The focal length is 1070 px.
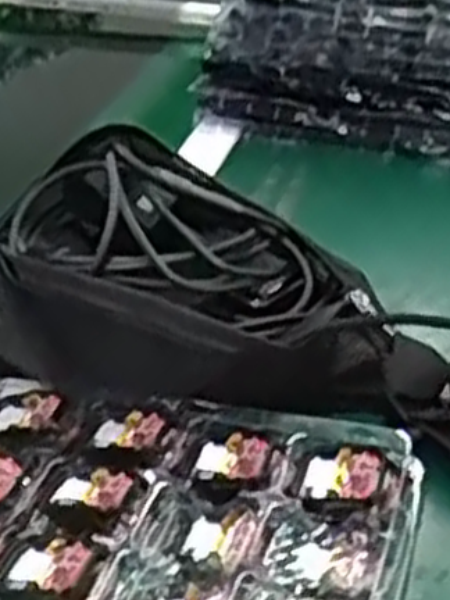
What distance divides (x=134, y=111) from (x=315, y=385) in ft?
2.618

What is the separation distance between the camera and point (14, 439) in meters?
0.533

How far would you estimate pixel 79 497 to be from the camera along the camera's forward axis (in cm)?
49.3

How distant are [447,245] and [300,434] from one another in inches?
15.92

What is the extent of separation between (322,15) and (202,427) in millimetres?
472

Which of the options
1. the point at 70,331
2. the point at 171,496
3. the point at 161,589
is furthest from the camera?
the point at 70,331

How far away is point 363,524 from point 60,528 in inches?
5.46

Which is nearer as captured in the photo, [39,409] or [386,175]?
[39,409]

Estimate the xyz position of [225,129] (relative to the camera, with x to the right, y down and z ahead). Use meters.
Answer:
(0.001, -0.144, 0.954)

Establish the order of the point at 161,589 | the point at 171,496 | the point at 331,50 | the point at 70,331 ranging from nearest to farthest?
the point at 161,589 < the point at 171,496 < the point at 70,331 < the point at 331,50

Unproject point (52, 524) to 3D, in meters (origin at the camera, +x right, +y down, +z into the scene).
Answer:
(-0.079, 0.102, 0.483)

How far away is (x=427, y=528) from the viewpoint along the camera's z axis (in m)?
0.503

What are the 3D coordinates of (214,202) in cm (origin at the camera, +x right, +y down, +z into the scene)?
(-0.6, -5.2, 59.0)

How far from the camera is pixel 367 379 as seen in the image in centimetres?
57.9

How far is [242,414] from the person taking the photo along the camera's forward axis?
54.3cm

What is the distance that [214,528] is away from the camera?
49.5cm

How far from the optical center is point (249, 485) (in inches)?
19.85

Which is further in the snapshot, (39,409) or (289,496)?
(39,409)

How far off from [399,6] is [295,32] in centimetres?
8.6

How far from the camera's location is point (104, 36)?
132.7 centimetres

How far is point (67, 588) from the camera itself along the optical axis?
0.445 m

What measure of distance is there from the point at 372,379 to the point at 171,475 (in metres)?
0.129

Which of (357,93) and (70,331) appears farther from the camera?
(357,93)
